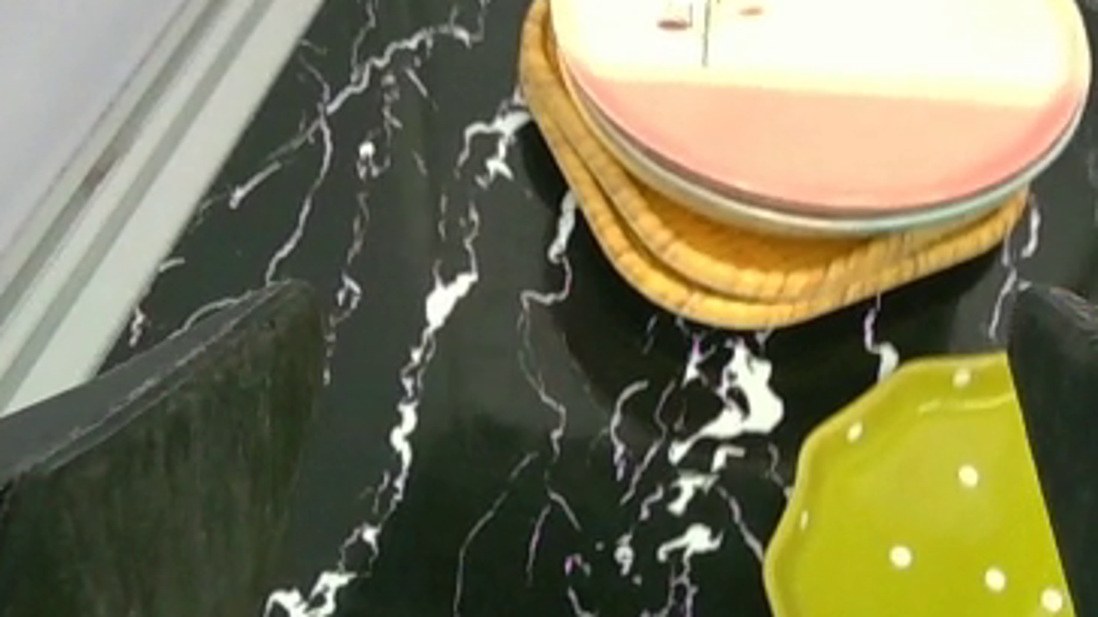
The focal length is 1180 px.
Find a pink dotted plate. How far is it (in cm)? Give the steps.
Position in the image: (812, 31)
Opposite edges: (558, 34), (1084, 34)
Apparent size = 1084 - 558 = 526 px
Real size: about 20.6 cm
Distance = focal length * real size / apparent size = 1180 * 20.6 / 526 = 46.2 cm
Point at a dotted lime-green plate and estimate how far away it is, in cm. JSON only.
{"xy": [918, 591], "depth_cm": 40.6}
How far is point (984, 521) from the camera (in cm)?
42.4
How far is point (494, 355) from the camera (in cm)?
45.6
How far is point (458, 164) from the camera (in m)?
0.51
